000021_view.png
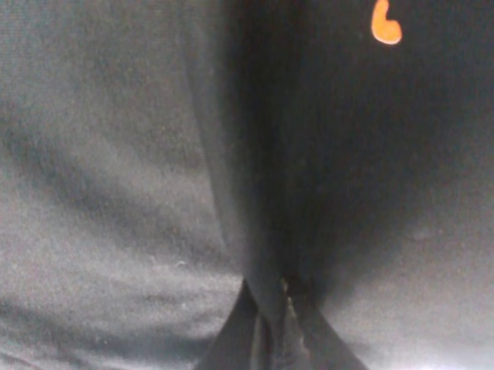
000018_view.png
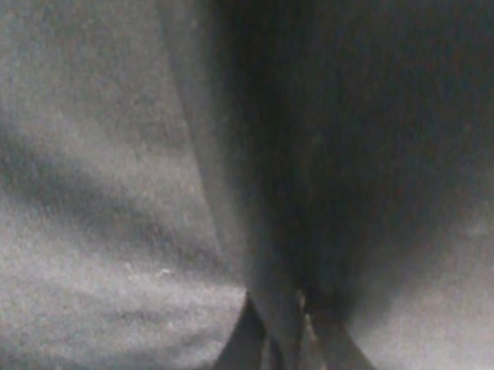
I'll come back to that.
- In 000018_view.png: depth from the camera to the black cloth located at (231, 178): 4.5 in
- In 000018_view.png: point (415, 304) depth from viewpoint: 4.8 in
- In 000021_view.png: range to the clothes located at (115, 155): 4.5 in
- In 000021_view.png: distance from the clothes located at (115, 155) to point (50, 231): 1.1 in
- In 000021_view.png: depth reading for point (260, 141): 4.3 in
